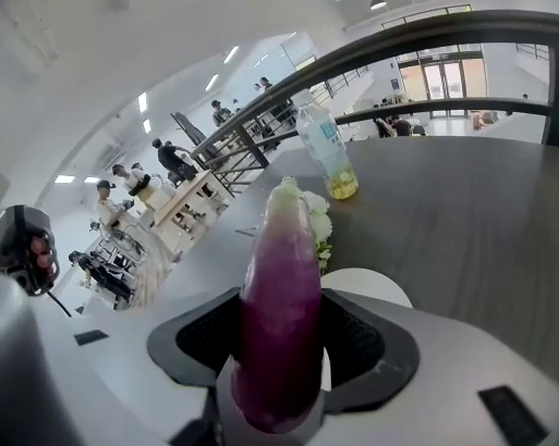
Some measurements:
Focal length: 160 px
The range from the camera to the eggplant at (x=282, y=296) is 85 mm.
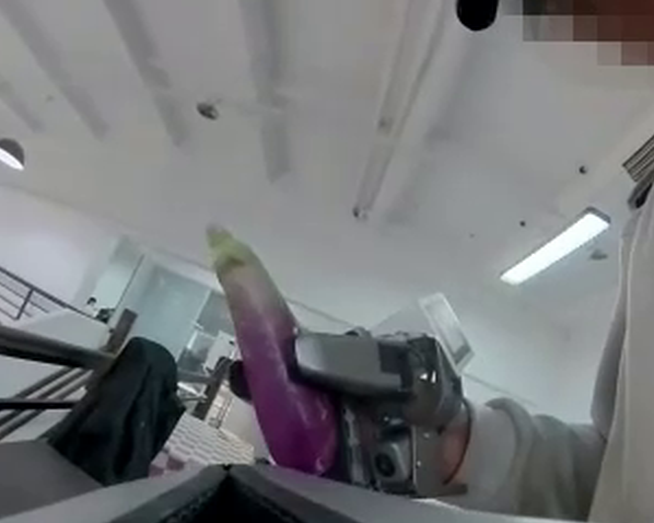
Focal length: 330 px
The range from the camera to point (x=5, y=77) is 2862 mm.
